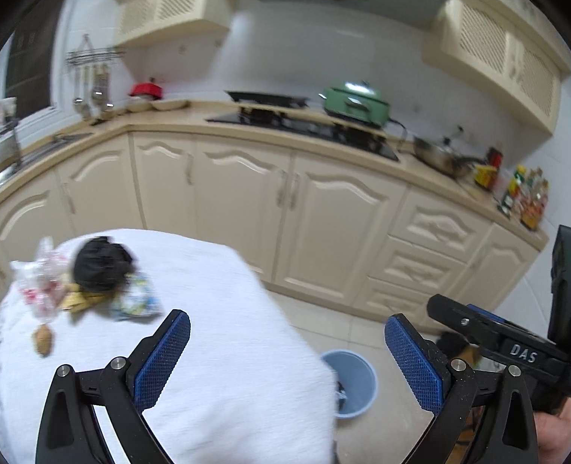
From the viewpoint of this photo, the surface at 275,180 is 0.778 m away.
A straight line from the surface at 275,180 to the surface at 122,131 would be 0.662 m long.
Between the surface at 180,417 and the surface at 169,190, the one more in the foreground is the surface at 180,417.
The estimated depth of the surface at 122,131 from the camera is 0.731 m.
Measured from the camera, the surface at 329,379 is 0.200 m away.
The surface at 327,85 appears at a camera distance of 1.006 m.
